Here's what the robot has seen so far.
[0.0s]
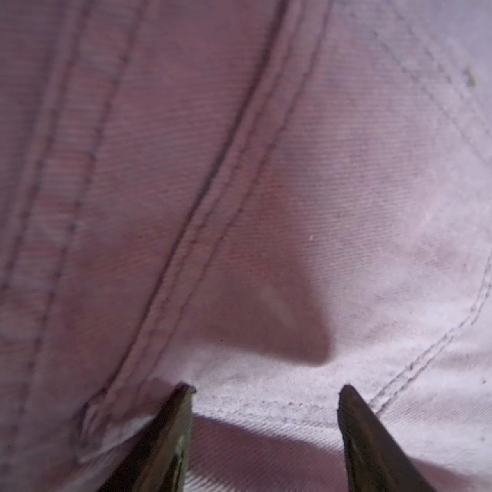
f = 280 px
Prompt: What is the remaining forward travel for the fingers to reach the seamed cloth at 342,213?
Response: About 2.5 cm

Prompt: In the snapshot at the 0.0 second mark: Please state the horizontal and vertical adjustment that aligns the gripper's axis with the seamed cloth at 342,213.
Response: Right: 2.6 cm / up: 5.4 cm

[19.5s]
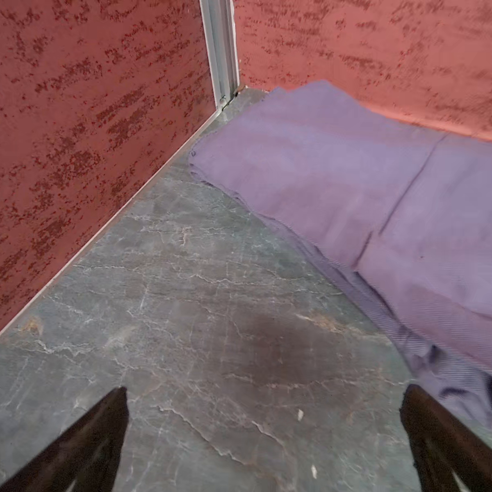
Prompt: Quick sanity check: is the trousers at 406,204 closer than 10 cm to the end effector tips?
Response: No

